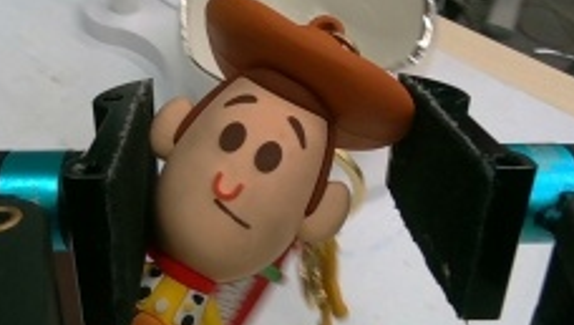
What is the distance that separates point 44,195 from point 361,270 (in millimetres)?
229

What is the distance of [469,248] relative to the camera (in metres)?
0.087

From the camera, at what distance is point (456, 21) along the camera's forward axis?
1.633 meters

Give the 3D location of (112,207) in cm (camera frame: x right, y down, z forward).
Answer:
(-2.5, 0.6, 7.6)

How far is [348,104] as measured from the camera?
0.101 m

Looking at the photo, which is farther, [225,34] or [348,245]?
[348,245]

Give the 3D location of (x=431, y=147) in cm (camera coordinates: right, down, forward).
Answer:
(2.5, -0.3, 9.9)

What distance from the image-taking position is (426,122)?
10.0 centimetres

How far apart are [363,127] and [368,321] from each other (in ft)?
0.615

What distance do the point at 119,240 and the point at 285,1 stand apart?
0.283 metres

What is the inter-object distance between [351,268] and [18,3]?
0.998ft

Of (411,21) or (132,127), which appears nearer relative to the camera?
(132,127)

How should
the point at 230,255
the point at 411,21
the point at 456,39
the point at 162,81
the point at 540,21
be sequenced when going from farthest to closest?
the point at 540,21, the point at 456,39, the point at 162,81, the point at 411,21, the point at 230,255

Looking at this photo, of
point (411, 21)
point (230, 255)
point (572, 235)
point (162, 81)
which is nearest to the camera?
point (572, 235)

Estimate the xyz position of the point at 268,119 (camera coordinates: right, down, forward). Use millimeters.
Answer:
(-4, -8, 97)

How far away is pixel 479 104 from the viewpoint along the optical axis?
15.30 inches

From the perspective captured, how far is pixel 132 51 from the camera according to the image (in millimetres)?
368

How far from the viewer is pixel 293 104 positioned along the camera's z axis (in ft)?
0.331

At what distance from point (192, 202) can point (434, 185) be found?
42 mm

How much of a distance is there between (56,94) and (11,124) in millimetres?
35

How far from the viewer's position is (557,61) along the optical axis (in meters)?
1.437

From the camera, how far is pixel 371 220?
0.310 metres
